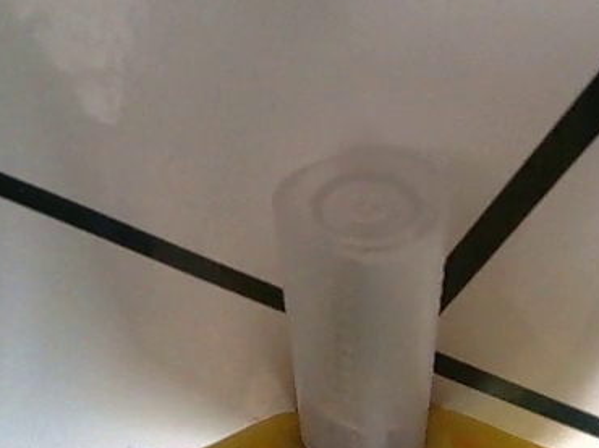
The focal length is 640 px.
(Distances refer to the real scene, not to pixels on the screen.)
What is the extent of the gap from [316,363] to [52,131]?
0.037 metres

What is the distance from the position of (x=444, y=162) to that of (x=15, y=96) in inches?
1.70

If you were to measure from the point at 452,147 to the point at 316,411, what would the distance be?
0.112 ft

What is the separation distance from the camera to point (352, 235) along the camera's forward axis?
0.198ft

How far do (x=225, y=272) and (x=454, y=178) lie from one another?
0.030m

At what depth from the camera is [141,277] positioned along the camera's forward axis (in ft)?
0.263

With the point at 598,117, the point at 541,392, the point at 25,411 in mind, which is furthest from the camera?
the point at 25,411

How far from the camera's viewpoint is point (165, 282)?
0.080 m

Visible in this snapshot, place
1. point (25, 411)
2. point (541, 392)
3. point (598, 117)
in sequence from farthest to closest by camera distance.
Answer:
point (25, 411) > point (541, 392) > point (598, 117)

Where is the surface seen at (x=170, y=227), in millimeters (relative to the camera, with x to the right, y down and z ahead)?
(-14, 0, 74)

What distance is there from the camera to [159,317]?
85 millimetres

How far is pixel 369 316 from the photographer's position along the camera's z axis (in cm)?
6.3

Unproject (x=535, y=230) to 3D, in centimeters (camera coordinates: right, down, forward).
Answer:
(2.4, 0.1, 6.5)

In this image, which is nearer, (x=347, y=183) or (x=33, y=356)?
(x=347, y=183)

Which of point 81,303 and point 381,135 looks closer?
point 381,135

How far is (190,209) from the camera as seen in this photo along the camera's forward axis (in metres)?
0.071

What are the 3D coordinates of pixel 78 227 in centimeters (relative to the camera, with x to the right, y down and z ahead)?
(-2.6, 0.0, 7.7)

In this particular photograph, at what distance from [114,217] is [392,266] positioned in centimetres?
3.3

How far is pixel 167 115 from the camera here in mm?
64

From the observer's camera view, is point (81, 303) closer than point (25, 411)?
Yes

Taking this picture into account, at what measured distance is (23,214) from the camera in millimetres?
77

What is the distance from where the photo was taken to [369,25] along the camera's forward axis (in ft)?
0.176
